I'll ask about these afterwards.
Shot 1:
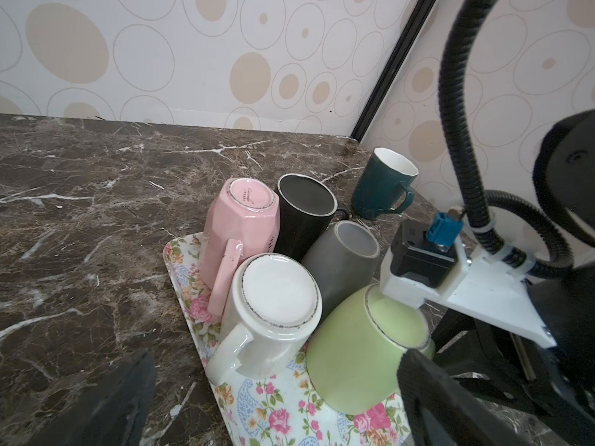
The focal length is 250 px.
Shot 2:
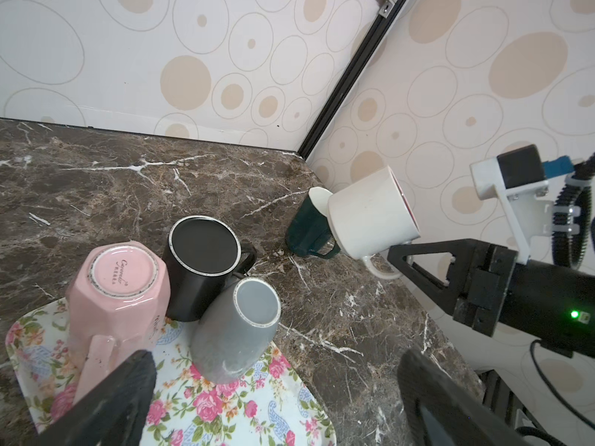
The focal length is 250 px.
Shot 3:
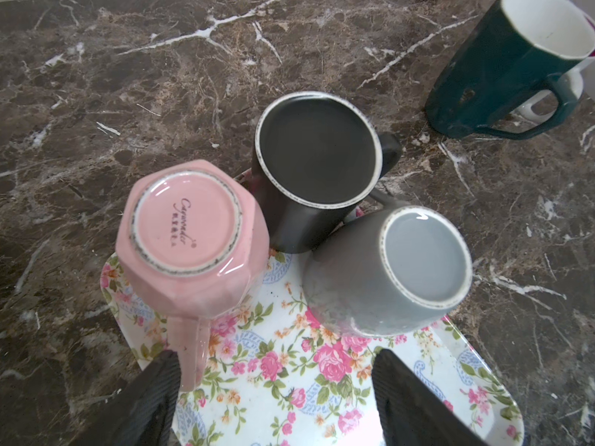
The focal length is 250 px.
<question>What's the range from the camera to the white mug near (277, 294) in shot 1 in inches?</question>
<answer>8.4 inches.</answer>
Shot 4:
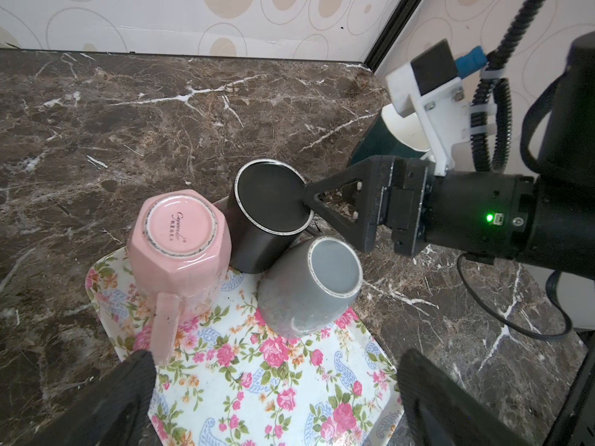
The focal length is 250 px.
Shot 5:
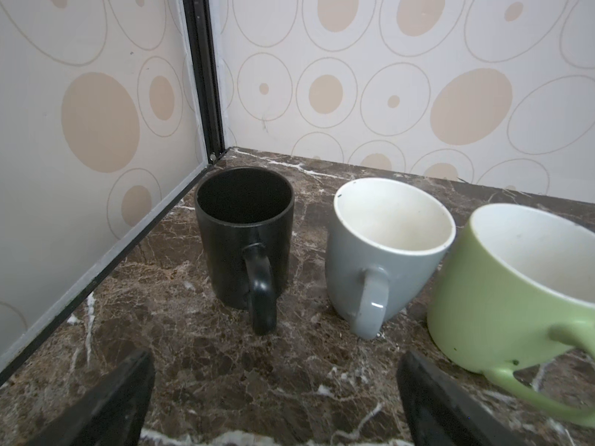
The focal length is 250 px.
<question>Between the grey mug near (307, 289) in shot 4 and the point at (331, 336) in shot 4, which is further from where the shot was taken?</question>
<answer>The point at (331, 336) in shot 4.</answer>
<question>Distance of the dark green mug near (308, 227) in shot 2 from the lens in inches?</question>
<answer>17.1 inches.</answer>
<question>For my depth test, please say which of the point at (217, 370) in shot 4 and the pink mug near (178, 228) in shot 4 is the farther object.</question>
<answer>The point at (217, 370) in shot 4.</answer>
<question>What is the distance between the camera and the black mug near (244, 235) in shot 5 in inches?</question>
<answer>6.8 inches.</answer>
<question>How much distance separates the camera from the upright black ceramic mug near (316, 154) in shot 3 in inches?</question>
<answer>6.0 inches.</answer>
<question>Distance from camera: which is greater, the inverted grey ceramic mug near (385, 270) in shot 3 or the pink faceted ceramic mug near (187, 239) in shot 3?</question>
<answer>The inverted grey ceramic mug.</answer>
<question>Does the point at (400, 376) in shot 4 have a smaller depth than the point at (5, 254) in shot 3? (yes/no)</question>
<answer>Yes.</answer>
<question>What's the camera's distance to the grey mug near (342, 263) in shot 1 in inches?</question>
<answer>10.1 inches.</answer>
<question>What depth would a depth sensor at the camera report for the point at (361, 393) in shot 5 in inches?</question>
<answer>7.4 inches.</answer>
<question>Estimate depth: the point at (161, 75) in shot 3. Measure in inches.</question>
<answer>10.3 inches.</answer>
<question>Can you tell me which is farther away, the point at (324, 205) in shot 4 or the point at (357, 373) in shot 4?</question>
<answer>The point at (357, 373) in shot 4.</answer>
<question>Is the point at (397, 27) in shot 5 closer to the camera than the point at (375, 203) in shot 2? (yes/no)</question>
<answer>No.</answer>
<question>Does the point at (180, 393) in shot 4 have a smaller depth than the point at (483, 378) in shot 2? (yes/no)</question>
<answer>Yes.</answer>
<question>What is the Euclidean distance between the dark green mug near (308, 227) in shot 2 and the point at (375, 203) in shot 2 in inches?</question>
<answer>6.9 inches.</answer>
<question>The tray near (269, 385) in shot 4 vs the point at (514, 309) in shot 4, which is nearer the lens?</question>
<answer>The tray near (269, 385) in shot 4.</answer>
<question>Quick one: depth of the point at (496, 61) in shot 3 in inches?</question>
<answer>9.3 inches.</answer>
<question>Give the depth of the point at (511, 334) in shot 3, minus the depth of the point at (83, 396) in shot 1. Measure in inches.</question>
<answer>2.9 inches.</answer>
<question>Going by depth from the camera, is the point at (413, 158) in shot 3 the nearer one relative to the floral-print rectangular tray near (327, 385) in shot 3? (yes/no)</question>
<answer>No.</answer>
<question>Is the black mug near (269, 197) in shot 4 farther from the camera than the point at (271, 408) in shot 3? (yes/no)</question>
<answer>Yes.</answer>
